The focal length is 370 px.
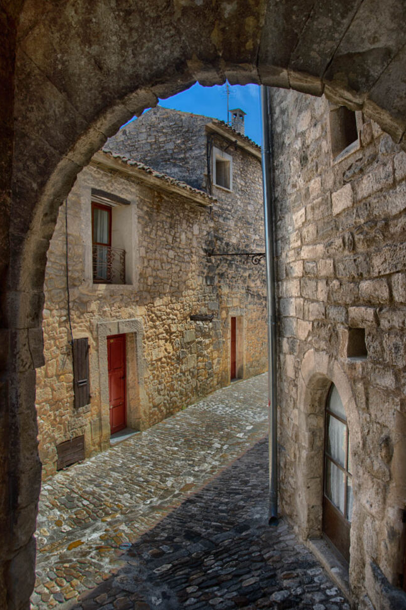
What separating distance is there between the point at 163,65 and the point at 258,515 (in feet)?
14.7

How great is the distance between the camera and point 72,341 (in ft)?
19.4

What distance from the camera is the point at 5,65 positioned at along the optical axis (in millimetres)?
1681

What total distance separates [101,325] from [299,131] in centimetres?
449

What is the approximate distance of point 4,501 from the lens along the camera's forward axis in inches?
70.2

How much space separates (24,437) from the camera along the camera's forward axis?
1859mm

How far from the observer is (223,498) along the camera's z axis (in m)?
4.85

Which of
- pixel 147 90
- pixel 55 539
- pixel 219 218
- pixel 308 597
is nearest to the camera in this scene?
pixel 147 90

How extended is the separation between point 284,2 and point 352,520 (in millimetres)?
2946

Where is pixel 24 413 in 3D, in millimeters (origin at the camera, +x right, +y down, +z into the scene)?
(-881, 537, 1858)

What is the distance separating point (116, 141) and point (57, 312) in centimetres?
713

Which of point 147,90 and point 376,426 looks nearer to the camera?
point 147,90

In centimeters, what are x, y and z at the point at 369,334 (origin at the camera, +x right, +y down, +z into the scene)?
(107, 19, 241)

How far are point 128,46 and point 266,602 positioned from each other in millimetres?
3748

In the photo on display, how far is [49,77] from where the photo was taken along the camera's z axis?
5.70 feet

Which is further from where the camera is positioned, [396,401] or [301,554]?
[301,554]

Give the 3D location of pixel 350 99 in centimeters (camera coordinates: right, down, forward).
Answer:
(57, -79, 143)

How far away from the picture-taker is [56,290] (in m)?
5.67

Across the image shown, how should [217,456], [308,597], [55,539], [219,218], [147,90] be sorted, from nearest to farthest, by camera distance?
[147,90]
[308,597]
[55,539]
[217,456]
[219,218]

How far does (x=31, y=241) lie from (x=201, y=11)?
125cm

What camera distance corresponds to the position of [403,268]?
2.02m

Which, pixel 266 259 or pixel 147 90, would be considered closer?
pixel 147 90

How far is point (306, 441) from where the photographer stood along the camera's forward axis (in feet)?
11.4
